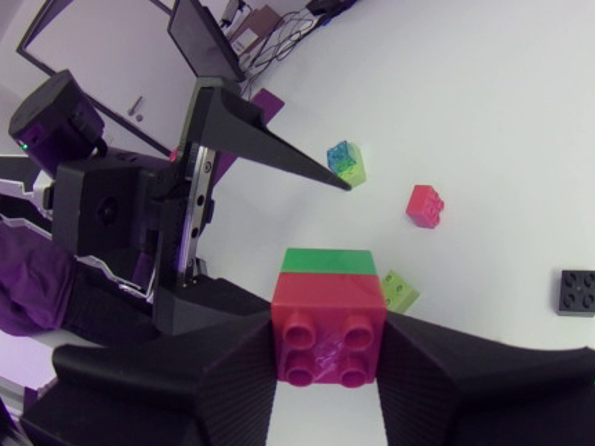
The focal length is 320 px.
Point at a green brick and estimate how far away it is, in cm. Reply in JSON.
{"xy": [326, 260], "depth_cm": 11.2}
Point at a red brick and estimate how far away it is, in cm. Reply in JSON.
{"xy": [326, 343], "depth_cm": 9.1}
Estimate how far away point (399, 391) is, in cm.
7.3
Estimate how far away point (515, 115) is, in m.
0.288
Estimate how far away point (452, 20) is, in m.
0.442
